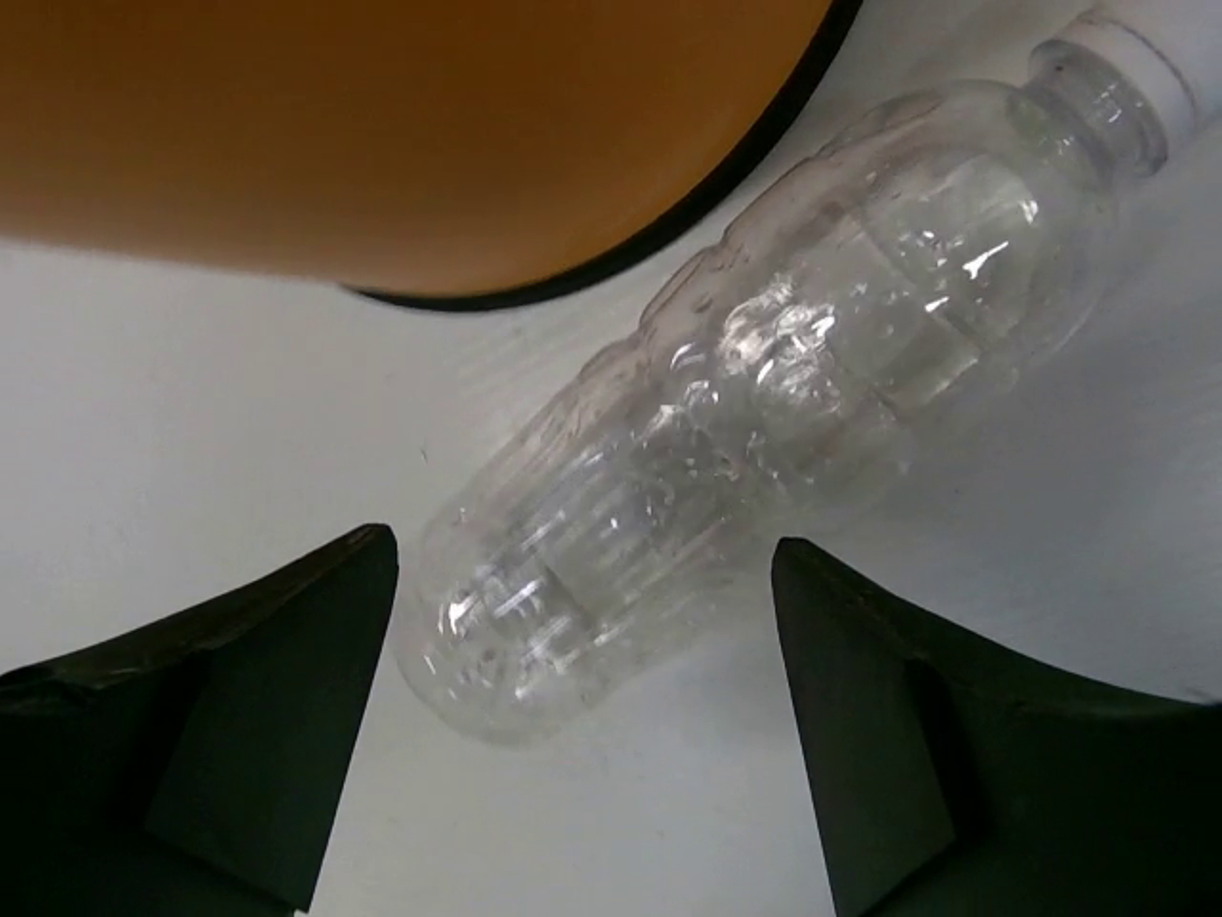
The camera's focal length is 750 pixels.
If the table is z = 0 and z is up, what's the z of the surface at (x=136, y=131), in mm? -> Roughly 134 millimeters.
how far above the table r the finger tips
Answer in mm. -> Roughly 67 millimeters.
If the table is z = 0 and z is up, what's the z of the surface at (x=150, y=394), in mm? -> Roughly 0 millimeters.
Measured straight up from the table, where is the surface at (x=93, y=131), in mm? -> Roughly 138 millimeters.
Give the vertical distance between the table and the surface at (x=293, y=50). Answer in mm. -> Roughly 126 millimeters.
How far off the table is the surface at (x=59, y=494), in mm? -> Roughly 0 millimeters.
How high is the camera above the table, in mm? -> Roughly 202 millimeters.
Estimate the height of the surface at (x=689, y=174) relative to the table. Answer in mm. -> Roughly 18 millimeters.
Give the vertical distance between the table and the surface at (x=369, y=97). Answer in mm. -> Roughly 112 millimeters.
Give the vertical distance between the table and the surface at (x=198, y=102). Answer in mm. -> Roughly 131 millimeters.
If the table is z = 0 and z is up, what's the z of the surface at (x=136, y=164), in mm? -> Roughly 130 millimeters.
